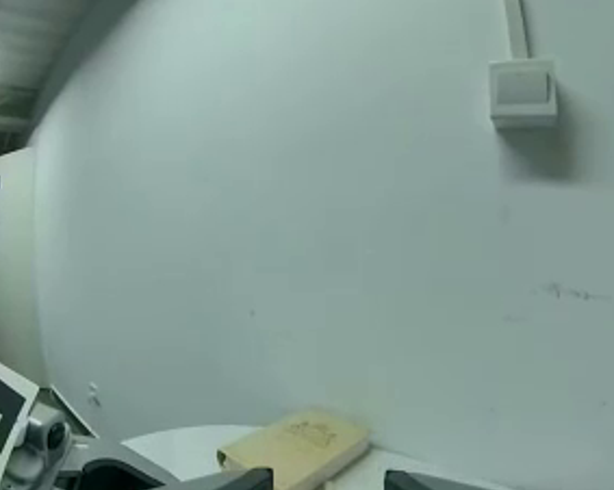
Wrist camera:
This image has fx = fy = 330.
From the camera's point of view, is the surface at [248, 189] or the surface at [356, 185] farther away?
the surface at [248, 189]
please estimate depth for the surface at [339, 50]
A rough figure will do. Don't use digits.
sixty centimetres
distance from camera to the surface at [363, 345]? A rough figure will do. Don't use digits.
fifty-five centimetres
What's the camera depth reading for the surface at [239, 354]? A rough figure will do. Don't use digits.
seventy-three centimetres
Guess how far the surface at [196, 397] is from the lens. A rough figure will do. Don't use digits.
eighty-four centimetres
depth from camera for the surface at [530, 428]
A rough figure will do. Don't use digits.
thirty-seven centimetres
